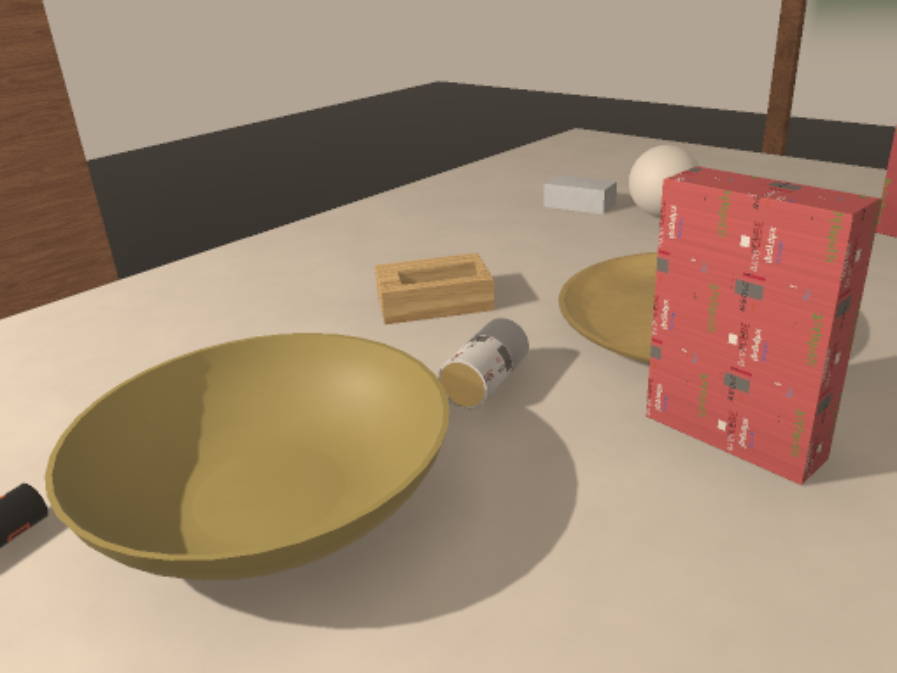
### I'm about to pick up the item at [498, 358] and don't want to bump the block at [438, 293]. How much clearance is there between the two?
71 mm.

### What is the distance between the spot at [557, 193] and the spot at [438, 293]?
270 mm.

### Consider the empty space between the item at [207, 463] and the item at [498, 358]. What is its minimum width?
32 mm.

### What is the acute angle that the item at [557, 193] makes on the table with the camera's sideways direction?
32 degrees.

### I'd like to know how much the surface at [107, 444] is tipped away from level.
55 degrees.

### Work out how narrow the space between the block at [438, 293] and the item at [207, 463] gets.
108 mm.

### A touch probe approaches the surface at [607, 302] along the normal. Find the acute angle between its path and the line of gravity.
0 degrees.

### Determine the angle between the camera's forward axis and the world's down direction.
63 degrees.

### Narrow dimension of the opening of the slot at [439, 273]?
28 mm.

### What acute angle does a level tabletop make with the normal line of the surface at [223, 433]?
61 degrees.

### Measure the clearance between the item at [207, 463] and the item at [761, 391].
119 mm.

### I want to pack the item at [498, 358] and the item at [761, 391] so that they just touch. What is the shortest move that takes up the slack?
85 mm.

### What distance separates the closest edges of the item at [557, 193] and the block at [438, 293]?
200 mm.

